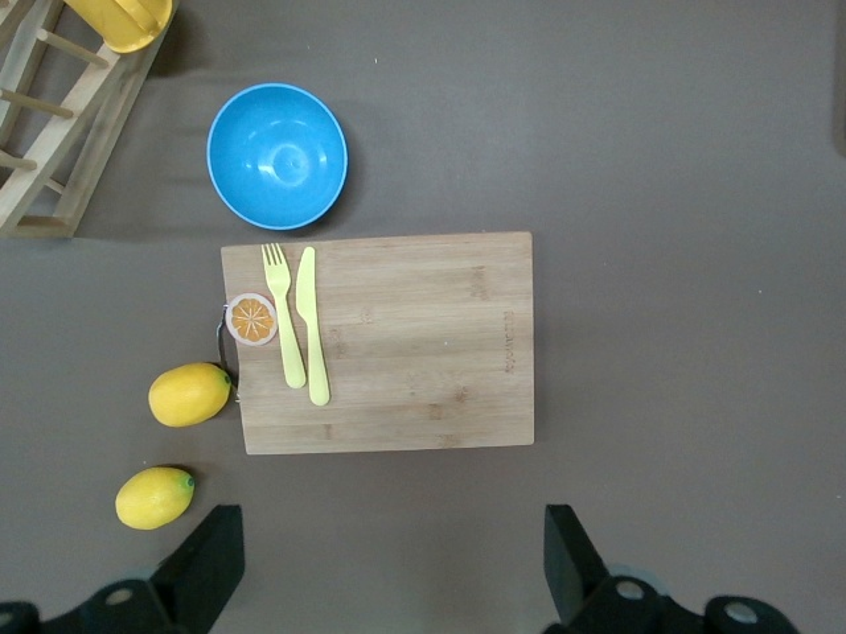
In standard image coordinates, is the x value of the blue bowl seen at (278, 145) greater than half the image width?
no
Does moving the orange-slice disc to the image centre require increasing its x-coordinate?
yes
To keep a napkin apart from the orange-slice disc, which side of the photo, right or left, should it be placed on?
right
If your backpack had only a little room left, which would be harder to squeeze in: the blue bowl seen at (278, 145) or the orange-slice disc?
the blue bowl
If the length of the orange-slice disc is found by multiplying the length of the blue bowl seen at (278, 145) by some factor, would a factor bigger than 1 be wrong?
yes
